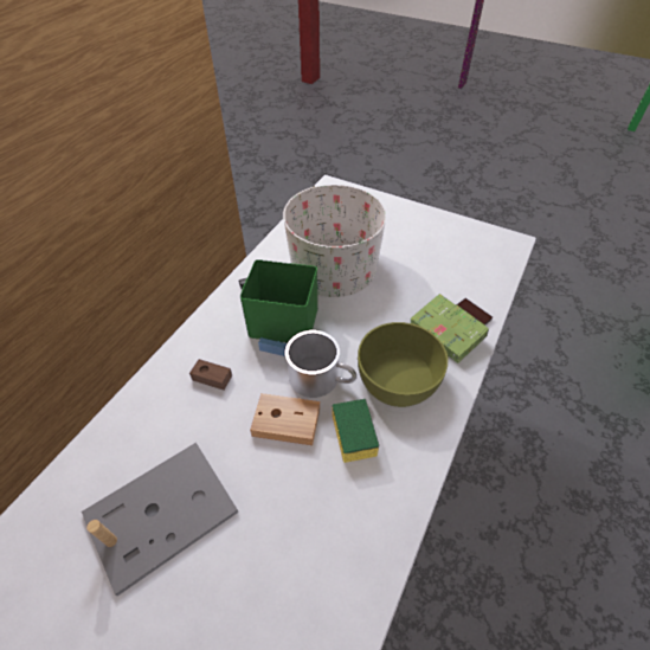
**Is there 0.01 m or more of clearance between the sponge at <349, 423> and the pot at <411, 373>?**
yes

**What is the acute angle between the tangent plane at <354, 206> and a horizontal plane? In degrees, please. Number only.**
87

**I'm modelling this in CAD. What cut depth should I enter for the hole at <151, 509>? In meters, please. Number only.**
0.01

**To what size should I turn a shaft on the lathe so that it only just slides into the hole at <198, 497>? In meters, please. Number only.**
0.02

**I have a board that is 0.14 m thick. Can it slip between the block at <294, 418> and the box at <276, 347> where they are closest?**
no

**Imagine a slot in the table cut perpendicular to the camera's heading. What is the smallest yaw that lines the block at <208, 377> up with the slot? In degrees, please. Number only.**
20

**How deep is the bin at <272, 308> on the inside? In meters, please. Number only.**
0.11

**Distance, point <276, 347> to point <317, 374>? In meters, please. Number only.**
0.13

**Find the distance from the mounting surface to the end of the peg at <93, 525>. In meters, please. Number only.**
0.07

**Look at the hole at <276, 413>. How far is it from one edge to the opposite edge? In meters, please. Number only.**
0.02

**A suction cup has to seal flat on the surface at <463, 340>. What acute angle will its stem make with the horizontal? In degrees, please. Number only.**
80

